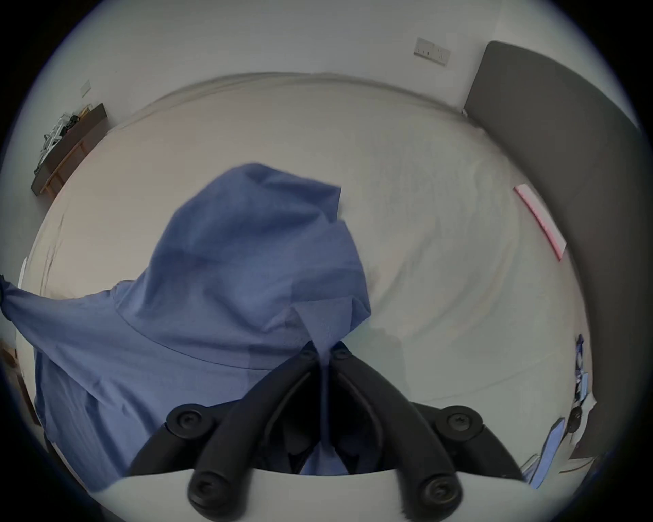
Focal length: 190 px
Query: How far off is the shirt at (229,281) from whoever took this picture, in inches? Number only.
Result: 5.4
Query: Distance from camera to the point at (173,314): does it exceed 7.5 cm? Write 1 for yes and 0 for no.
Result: 1
